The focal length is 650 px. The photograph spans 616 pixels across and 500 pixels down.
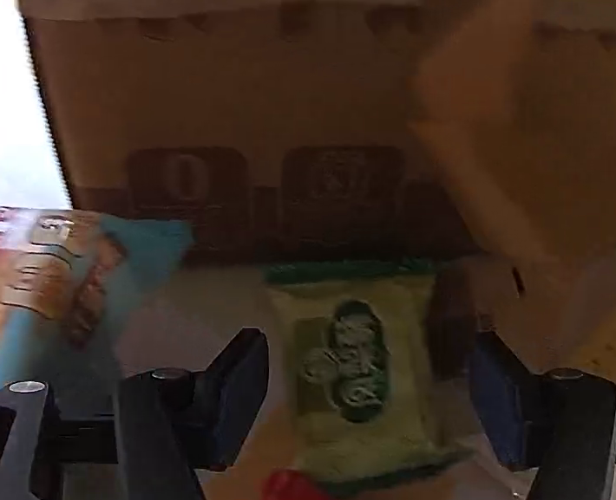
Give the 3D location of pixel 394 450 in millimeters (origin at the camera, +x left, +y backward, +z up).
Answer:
(-22, -166, -53)

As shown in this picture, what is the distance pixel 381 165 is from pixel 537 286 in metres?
0.07

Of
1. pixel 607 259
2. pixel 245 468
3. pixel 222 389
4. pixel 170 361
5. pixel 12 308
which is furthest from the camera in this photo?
pixel 607 259

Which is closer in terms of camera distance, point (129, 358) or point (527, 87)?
point (527, 87)

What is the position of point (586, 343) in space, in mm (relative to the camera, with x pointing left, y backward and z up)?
(-82, -179, -29)

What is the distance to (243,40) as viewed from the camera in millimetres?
152

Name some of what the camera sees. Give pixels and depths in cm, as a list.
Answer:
- green packet [362,368]: 17.6 cm

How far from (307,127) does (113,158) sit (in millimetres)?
56

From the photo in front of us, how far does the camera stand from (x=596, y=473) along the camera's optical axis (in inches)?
2.76

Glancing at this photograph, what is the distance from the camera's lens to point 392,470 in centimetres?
16.8

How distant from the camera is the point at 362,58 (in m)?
0.16

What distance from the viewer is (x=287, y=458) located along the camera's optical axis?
0.17m

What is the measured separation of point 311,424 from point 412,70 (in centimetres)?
9.7

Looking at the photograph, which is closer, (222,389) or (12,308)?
(222,389)

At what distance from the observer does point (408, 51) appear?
0.15 meters

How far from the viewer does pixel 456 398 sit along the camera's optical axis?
0.613 feet

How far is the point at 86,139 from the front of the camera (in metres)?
0.17
